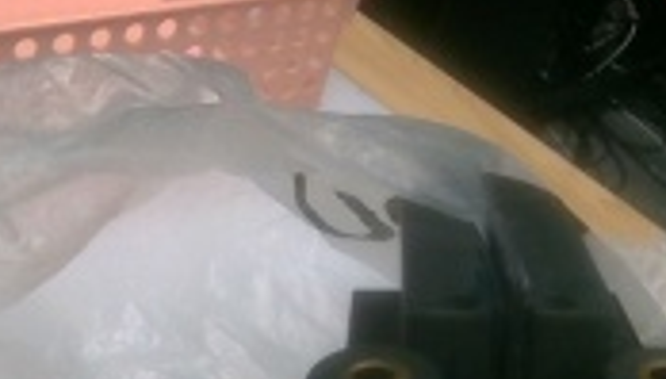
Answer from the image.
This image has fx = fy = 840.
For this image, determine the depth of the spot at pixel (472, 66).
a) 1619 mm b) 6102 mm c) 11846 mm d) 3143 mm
a)
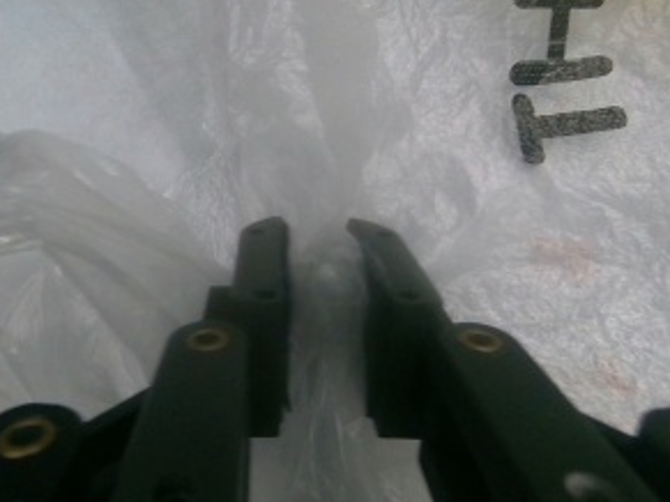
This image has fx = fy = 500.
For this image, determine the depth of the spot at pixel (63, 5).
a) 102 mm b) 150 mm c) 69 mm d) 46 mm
b)
